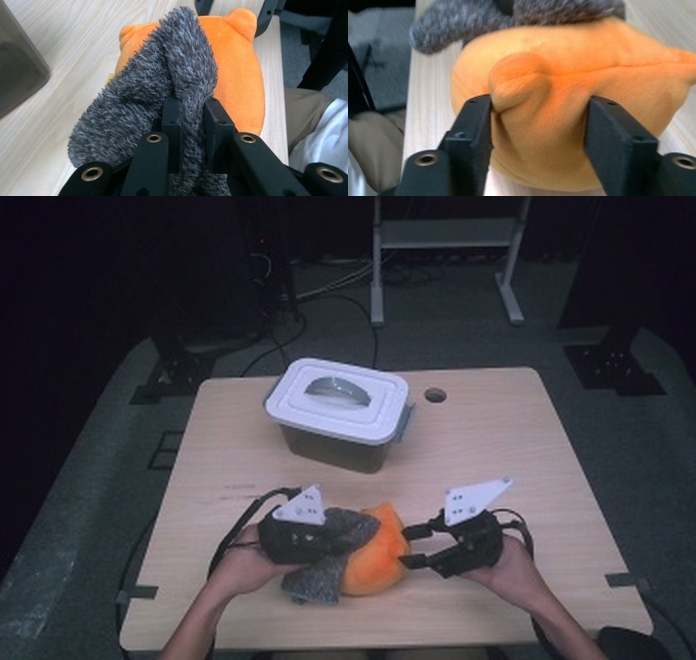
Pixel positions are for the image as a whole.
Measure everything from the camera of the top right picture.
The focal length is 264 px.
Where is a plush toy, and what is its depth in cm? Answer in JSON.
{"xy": [572, 90], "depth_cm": 10.2}
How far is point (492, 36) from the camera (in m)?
0.143
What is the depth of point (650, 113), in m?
0.113
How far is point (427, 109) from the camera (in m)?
0.243
